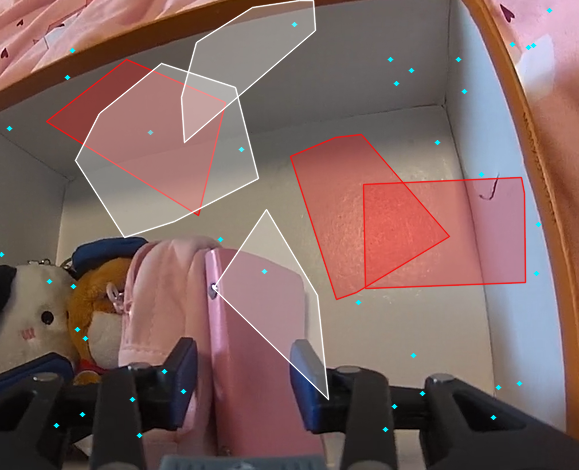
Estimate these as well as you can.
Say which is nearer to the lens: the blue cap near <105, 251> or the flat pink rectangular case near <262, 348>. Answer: the flat pink rectangular case
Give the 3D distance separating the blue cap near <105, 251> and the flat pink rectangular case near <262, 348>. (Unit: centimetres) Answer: 10.3cm
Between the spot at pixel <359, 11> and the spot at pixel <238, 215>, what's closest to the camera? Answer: the spot at pixel <359, 11>
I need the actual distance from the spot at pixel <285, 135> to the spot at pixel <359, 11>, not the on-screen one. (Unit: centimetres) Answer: 10.3cm
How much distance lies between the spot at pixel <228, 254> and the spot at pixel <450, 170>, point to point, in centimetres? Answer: 14.8cm
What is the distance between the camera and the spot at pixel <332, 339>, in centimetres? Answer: 21.9cm
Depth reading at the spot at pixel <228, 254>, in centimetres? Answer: 15.1cm
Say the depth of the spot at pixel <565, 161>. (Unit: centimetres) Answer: 17.8cm
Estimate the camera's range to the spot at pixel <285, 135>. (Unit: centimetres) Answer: 26.6cm
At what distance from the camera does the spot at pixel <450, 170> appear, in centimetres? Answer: 23.4cm
